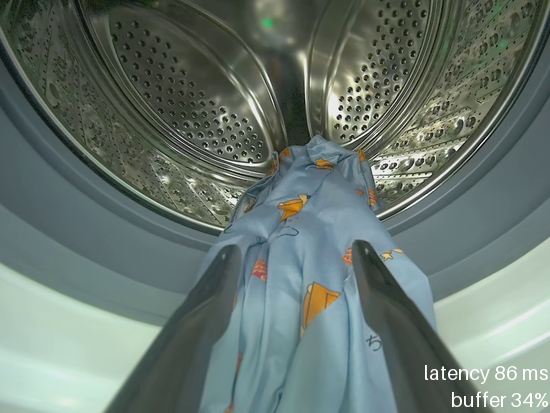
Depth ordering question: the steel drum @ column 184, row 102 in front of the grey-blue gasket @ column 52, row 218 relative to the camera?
No

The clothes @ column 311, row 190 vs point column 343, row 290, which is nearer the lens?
point column 343, row 290

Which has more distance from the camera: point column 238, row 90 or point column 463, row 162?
point column 238, row 90

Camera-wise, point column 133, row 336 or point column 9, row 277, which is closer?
point column 9, row 277

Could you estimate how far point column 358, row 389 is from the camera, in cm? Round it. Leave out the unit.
13

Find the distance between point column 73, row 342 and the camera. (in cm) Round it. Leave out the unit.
16

